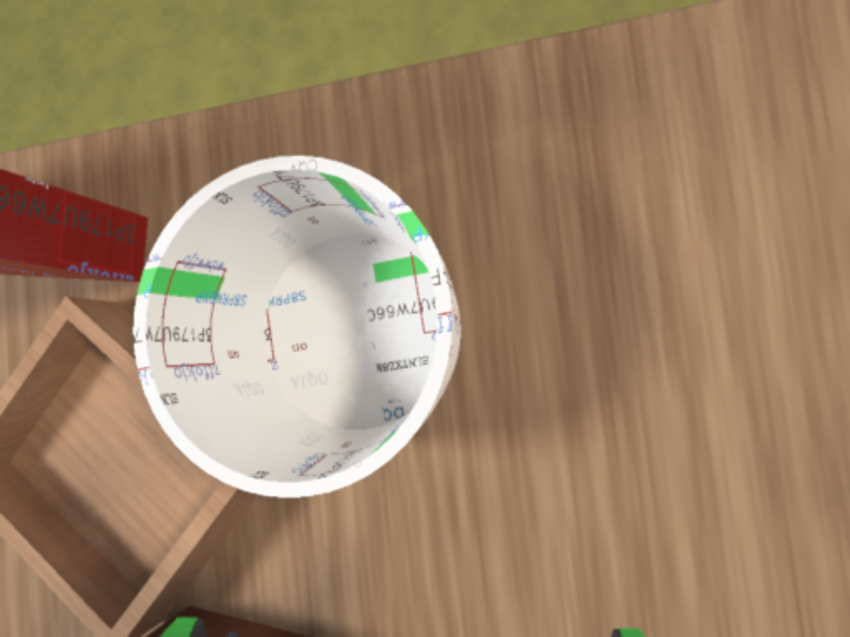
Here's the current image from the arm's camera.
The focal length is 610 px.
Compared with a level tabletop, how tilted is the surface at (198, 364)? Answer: 84 degrees
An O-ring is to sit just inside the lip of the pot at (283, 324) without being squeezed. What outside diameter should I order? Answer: 0.101 meters
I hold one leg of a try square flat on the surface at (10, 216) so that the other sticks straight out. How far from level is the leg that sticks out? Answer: 0 degrees
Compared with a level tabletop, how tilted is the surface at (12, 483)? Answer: 90 degrees
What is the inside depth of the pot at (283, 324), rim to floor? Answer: 0.069 meters
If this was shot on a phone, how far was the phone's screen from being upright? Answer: 77 degrees
